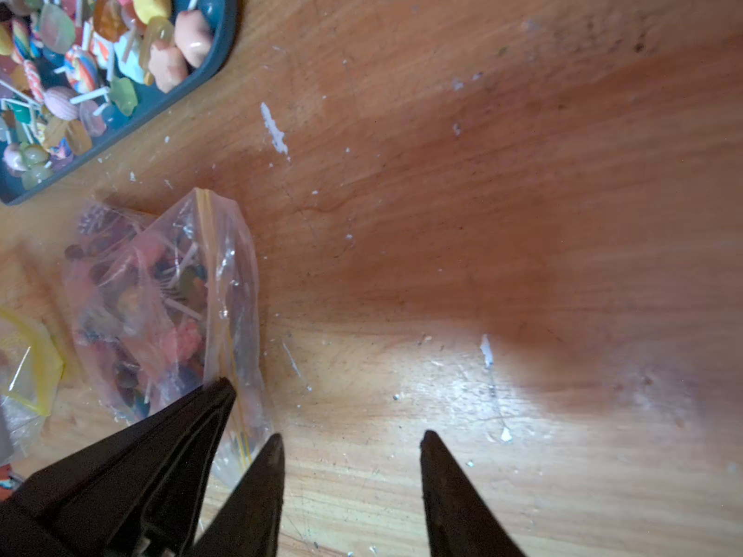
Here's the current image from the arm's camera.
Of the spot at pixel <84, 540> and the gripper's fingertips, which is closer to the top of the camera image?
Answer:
the gripper's fingertips
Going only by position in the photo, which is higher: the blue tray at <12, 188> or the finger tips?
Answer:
the blue tray at <12, 188>
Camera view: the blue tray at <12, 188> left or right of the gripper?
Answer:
left
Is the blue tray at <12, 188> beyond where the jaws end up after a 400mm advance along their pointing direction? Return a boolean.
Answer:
false
